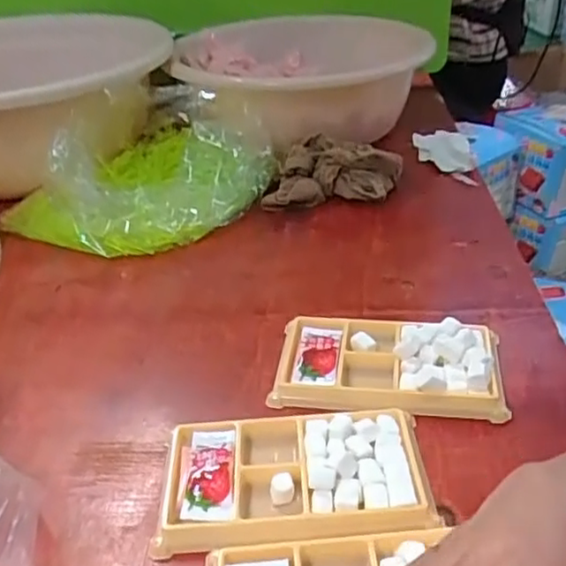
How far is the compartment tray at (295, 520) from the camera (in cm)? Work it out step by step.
Opposite edges: (148, 549), (438, 514)
Actual span ≈ 15.1 cm
Apparent span = √((438 − 148)² + (549 − 514)²) = 292 px
Focal length ≈ 650 px
Distance from the camera = focal length × actual span ÷ apparent span = 650 × 15.1 ÷ 292 = 33.6 cm
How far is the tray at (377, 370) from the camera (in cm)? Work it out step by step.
Opposite edges: (279, 361), (502, 374)
Actual span ≈ 13.8 cm
Apparent span = √((502 − 279)² + (374 − 361)²) = 223 px
Distance from the camera = focal length × actual span ÷ apparent span = 650 × 13.8 ÷ 223 = 40.2 cm
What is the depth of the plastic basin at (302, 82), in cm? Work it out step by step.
Opposite edges: (169, 71), (435, 47)
Actual span ≈ 29.7 cm
Apparent span = √((435 − 169)² + (71 − 47)²) = 267 px
Distance from the camera = focal length × actual span ÷ apparent span = 650 × 29.7 ÷ 267 = 72.3 cm
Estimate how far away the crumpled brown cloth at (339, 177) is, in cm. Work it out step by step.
Opposite edges: (278, 173), (402, 164)
Actual span ≈ 11.5 cm
Apparent span = √((402 − 278)² + (173 − 164)²) = 124 px
Distance from the camera = focal length × actual span ÷ apparent span = 650 × 11.5 ÷ 124 = 60.3 cm
